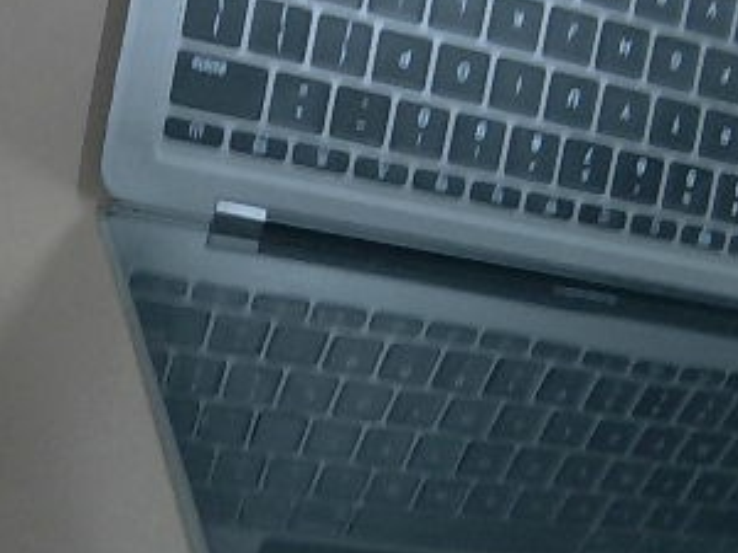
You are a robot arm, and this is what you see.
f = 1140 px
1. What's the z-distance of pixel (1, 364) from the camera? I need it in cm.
It's roughly 31.0 centimetres from the lens.
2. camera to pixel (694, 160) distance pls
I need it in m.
0.375 metres from the camera.
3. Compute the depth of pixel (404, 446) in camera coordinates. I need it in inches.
The depth is 8.5 inches.
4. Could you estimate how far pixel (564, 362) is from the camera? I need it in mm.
It's 295 millimetres away.
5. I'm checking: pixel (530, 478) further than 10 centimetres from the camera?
yes
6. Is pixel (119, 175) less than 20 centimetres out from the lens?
no
